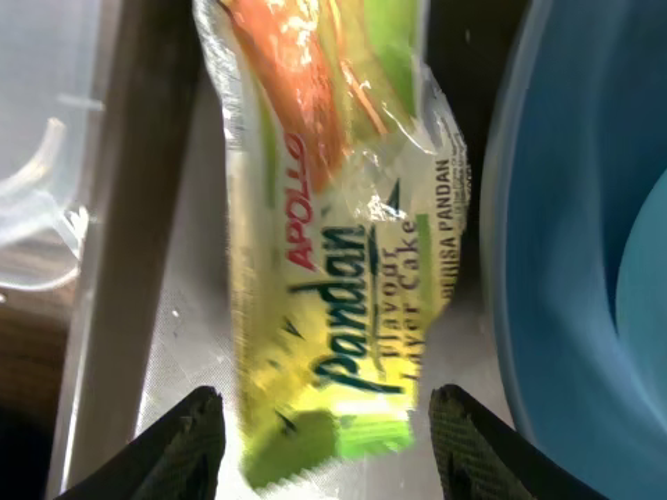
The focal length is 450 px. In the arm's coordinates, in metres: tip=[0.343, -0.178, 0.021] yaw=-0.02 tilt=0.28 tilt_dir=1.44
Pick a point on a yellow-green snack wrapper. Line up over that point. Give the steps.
Yellow-green snack wrapper: pixel (357, 303)
Going straight down, the gripper lands at: (318, 393)
Error right in the image ≈ 0.009 m
Error up in the image ≈ 0.020 m
Image right, in the arm's axes = (cos(yaw), sin(yaw)) = (cos(-0.02), sin(-0.02)) = (1.000, -0.020)
Image up, in the arm's axes = (-sin(yaw), cos(yaw)) = (0.020, 1.000)
Move = error right × image right + error up × image up = 0.009 × (1.000, -0.020) + 0.020 × (0.020, 1.000) = (0.009, 0.020) m
Goal = tip + move = (0.343, -0.178) + (0.009, 0.020) = (0.352, -0.158) m
Distance to move = √(0.009² + 0.020²) = 0.022 m
Lined up before the move (within 0.02 m)? 0.022 ≥ 0.02, so no
